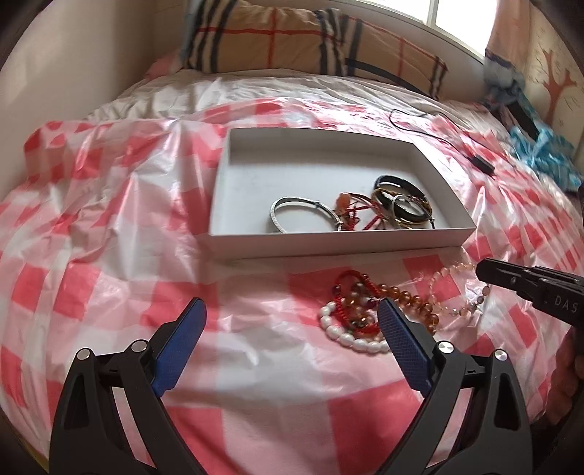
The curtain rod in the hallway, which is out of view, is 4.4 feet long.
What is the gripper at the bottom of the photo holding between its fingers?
Nothing
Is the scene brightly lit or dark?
Brightly lit
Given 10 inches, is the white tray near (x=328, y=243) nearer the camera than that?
Yes
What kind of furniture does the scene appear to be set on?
A bed
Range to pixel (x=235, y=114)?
15.6 inches
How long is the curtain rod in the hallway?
The curtain rod in the hallway is 4.4 feet long.
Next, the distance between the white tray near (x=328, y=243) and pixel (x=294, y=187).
3.8 inches
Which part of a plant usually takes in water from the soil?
The roots usually take in water from the soil.
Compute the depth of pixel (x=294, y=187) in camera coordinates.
9.9 inches
